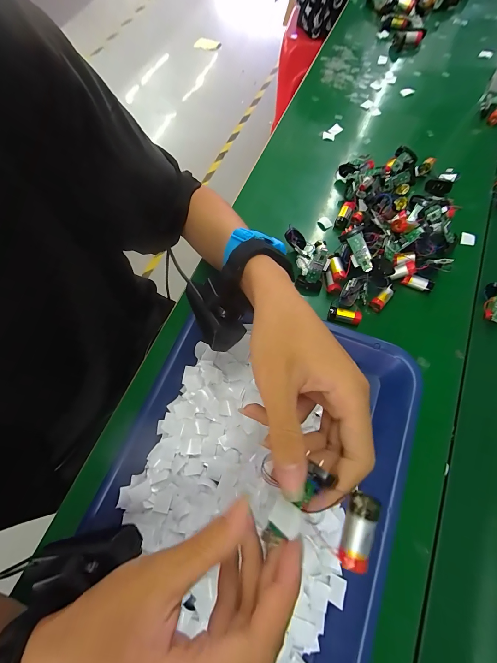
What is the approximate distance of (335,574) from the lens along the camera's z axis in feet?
0.836

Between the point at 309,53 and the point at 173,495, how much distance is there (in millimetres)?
1465

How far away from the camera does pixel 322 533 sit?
265 millimetres

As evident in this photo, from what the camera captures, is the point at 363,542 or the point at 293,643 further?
the point at 293,643

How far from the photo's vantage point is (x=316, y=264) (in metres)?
0.347

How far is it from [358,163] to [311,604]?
51.5 cm

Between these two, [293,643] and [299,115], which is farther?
[299,115]

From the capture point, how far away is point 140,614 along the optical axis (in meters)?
0.137

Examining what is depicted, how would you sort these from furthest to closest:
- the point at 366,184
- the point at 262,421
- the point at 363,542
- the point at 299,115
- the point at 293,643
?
the point at 299,115
the point at 366,184
the point at 293,643
the point at 262,421
the point at 363,542

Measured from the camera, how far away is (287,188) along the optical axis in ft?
1.580

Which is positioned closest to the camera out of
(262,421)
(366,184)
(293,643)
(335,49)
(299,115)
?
(262,421)

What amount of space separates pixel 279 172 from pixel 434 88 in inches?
12.27

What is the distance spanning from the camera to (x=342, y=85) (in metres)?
0.517

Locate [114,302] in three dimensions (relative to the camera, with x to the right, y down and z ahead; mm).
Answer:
(-143, -31, 311)

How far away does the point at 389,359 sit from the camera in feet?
0.995

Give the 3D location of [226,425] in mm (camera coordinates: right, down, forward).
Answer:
(-23, 97, 300)

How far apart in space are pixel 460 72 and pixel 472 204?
0.940 ft

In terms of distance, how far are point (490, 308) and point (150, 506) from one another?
42.7cm

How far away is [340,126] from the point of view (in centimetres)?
48.1

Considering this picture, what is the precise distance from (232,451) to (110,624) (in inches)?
6.48

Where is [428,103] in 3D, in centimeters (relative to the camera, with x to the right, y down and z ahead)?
(30.0, -38.1, 48.5)

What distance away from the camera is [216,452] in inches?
11.56
